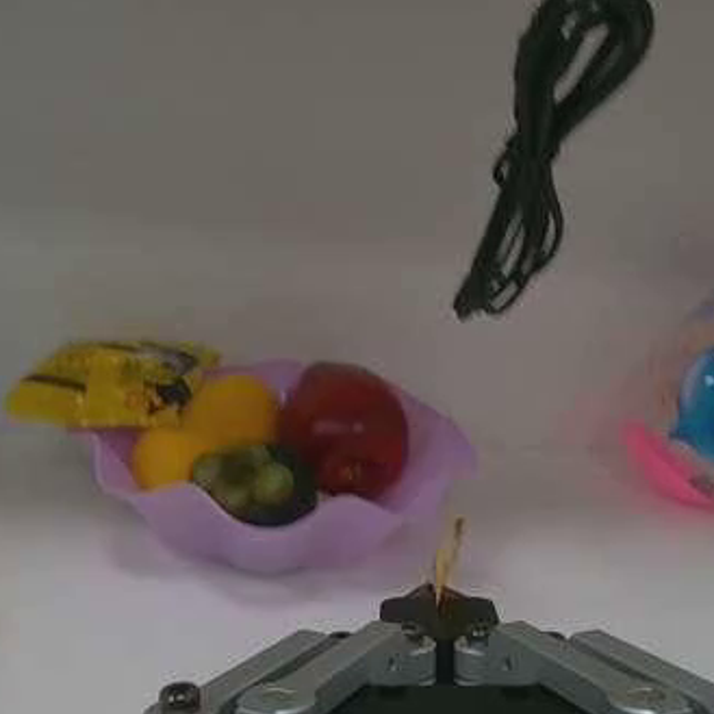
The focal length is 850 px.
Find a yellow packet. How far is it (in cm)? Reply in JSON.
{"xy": [94, 383], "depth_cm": 45.8}
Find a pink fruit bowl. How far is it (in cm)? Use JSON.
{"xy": [346, 528], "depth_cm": 40.7}
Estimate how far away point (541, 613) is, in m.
0.429
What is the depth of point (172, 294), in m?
0.541
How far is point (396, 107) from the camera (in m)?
0.524
